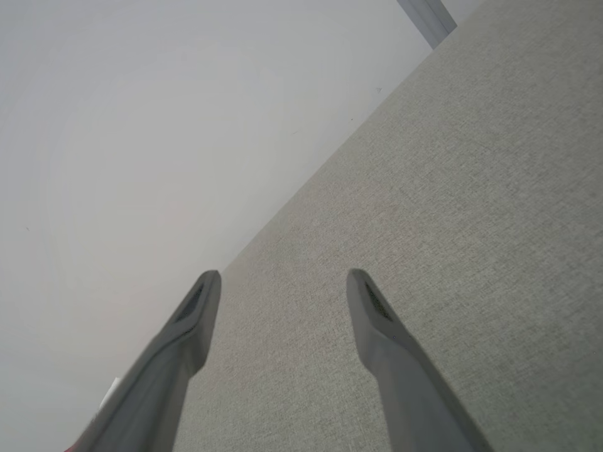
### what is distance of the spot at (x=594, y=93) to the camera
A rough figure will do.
19cm.

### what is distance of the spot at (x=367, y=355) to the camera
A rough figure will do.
8cm.

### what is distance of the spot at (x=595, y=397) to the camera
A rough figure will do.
13cm.

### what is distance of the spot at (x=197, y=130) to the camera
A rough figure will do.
56cm.

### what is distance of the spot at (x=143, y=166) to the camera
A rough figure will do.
58cm.

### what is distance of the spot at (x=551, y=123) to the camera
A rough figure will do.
20cm.

